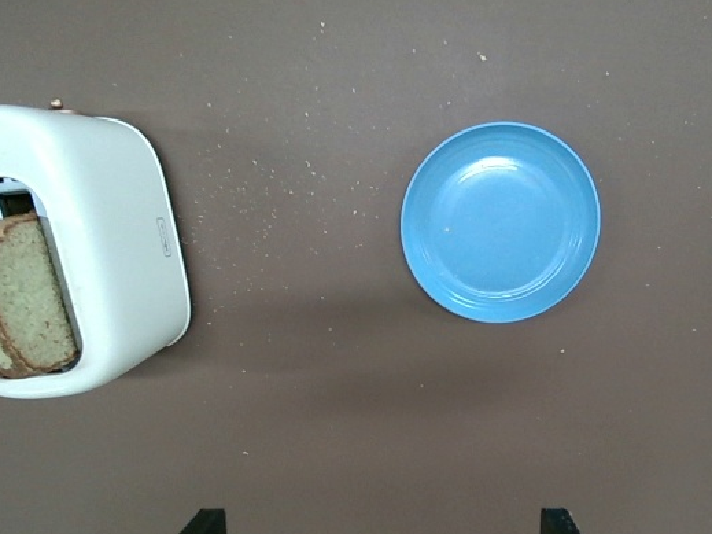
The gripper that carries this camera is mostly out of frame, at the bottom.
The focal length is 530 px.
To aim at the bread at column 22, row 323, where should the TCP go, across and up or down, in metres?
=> Left: 0.259 m, up: 0.042 m.
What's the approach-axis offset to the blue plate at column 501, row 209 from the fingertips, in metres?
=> 0.389 m.
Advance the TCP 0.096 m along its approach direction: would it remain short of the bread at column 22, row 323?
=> Yes.
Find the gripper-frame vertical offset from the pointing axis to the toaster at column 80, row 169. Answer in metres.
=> Up: 0.153 m.
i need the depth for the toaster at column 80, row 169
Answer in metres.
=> 0.395 m.
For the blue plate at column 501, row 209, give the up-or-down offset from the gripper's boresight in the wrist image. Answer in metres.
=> Up: 0.140 m.
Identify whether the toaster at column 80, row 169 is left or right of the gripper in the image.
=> Left.
